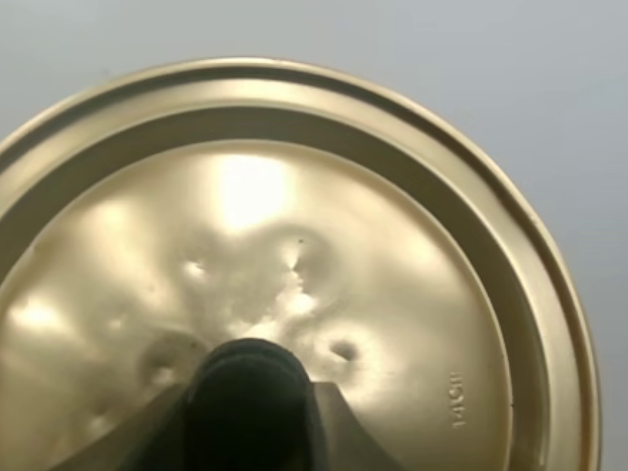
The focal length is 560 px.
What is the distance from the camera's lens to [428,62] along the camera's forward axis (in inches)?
16.70

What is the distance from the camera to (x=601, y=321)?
0.410 meters

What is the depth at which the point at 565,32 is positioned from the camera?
42.7 cm

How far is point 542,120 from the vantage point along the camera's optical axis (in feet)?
1.371

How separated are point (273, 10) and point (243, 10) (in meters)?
0.023

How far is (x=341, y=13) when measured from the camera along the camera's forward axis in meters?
0.430

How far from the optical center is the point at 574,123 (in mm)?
418

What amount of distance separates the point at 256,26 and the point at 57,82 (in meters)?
0.155

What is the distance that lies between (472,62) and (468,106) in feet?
0.116

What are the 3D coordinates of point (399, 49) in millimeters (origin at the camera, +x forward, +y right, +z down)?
(426, 64, -139)

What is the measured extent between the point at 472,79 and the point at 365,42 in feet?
0.279

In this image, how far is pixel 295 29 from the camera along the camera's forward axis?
43.0 centimetres

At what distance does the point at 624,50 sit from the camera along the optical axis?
426mm

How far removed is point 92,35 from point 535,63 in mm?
335

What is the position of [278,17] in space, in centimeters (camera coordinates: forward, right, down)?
(43.0, -2.7, -16.4)

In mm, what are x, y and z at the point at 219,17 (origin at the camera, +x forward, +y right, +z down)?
(430, -72, -165)

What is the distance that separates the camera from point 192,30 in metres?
0.429

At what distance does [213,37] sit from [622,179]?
0.325 meters
